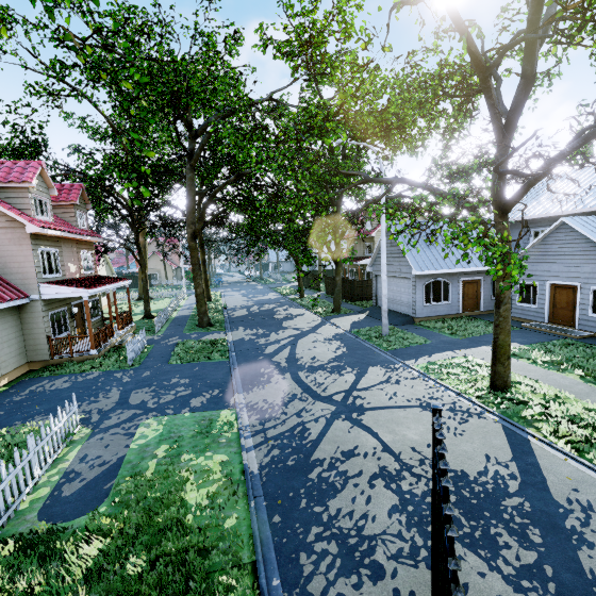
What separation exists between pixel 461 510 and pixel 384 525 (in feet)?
4.86

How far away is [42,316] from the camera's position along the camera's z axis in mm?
15484

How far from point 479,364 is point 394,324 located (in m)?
8.02

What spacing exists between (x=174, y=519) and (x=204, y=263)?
34.2 metres

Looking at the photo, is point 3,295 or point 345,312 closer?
point 3,295

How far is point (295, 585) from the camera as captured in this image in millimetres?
4922

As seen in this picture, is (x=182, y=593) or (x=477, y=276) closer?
(x=182, y=593)

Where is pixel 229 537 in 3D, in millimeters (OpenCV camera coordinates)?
(-1189, 4166, 5841)

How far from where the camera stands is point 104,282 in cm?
1913

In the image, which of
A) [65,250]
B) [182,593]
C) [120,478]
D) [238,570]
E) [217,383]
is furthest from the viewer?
[65,250]

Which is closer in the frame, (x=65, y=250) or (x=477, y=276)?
(x=65, y=250)

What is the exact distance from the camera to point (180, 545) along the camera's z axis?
5.57 meters

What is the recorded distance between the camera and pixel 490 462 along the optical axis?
7471mm

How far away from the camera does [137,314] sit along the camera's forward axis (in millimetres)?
30477

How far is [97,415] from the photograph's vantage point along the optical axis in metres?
10.6

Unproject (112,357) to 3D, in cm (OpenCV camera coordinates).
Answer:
(-900, 288, 1653)

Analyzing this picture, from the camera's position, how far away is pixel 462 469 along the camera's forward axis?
7267mm

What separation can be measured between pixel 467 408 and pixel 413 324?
11410mm

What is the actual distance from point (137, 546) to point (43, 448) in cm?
467

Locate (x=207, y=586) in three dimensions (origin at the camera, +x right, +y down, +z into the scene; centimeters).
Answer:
(-134, 426, 495)

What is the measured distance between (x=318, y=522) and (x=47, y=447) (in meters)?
6.56

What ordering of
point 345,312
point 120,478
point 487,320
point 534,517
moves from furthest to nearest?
point 345,312 > point 487,320 > point 120,478 > point 534,517

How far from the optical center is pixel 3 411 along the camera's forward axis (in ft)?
36.3
